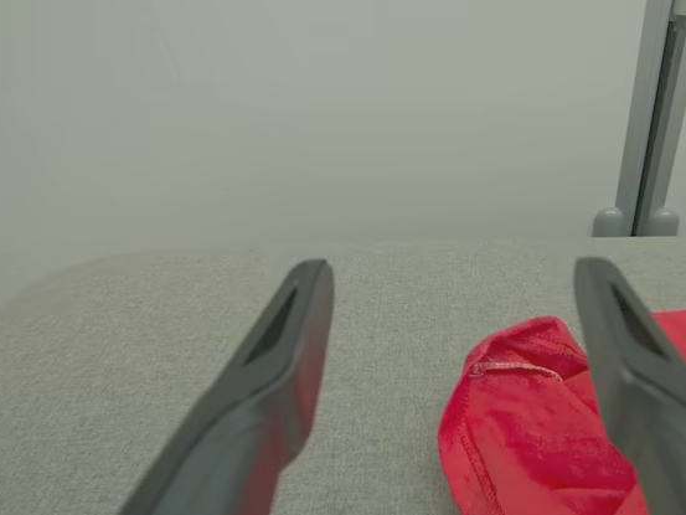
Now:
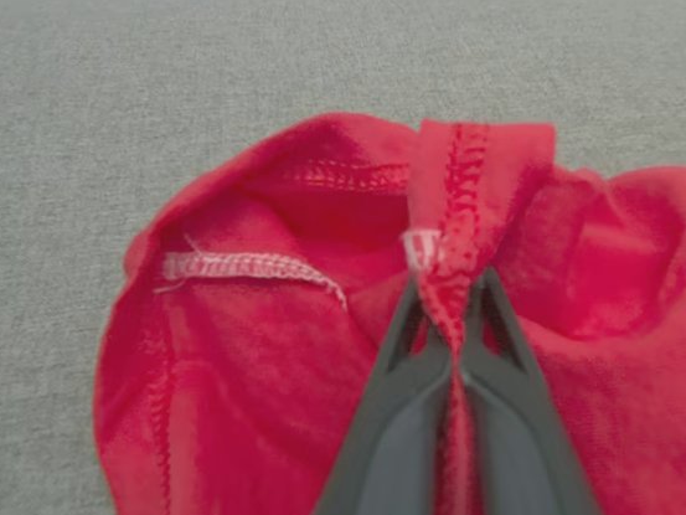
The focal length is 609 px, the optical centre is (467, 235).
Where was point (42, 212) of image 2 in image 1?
[365, 365]
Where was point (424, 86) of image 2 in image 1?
[568, 307]
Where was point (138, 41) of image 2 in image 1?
[396, 273]
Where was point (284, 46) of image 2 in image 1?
[481, 279]
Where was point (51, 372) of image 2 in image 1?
[383, 442]
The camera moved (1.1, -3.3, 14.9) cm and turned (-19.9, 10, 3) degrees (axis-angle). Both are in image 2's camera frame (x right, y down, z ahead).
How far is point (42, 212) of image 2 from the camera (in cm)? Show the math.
Same point in image 1: (365, 365)
Lens distortion: too large to triangulate
Estimated depth ≈ 17.6 cm
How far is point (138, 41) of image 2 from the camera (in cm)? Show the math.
Same point in image 1: (396, 273)
Lens distortion: small
Corrected for the turn = (396, 273) rotated by (19.9, -10, -3) degrees = (275, 60)
Shift in x = 275 − 138 = 137 px
Pixels from centre = 275 − 467 = -192 px
Depth = (focal length × move right − pixels from centre × move ahead) / shift = (609 × 1.1 − (-192) × 14.9) / 137 = (669.9 − (-2860.8)) / 137 = 3530.7 / 137 = 25.8 cm
